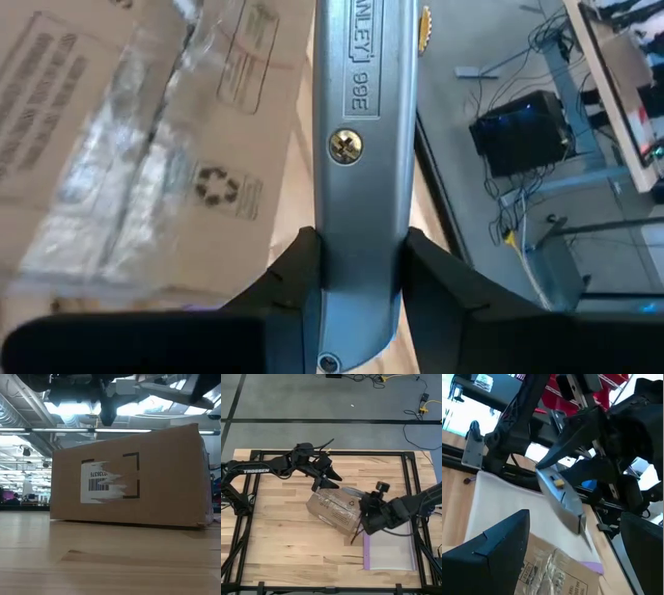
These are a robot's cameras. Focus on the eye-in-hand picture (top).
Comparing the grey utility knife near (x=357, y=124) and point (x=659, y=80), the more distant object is point (x=659, y=80).
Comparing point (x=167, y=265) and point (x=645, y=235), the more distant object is point (x=645, y=235).
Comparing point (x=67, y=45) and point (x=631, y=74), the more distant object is point (x=631, y=74).
